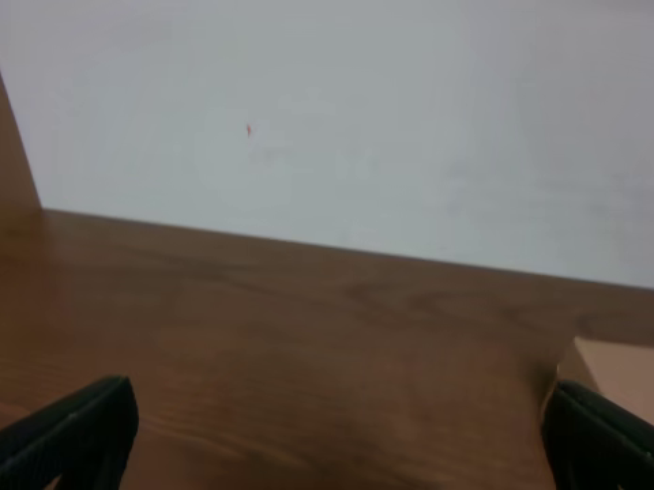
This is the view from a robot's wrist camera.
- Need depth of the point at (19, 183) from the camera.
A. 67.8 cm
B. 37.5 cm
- A
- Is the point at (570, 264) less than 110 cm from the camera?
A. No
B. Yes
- B
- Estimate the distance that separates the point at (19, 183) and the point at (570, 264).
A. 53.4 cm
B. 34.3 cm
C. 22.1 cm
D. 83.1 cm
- D
